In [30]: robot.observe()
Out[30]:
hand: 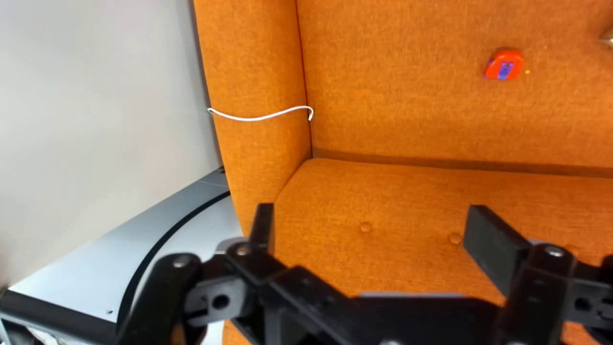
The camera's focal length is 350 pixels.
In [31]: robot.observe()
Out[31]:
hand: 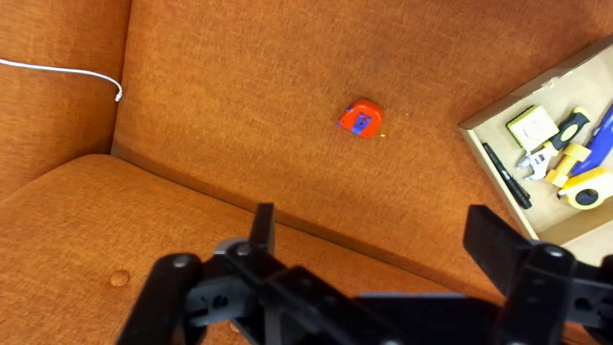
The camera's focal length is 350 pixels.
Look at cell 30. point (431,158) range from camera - 85.7 cm
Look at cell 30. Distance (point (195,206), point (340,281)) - 125.1 cm
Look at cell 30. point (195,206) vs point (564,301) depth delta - 164.9 cm
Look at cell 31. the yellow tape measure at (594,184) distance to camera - 53.6 cm
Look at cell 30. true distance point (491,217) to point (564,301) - 5.7 cm
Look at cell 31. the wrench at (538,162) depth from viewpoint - 56.2 cm
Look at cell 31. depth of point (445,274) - 64.1 cm
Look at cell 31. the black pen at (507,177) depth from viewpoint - 56.8 cm
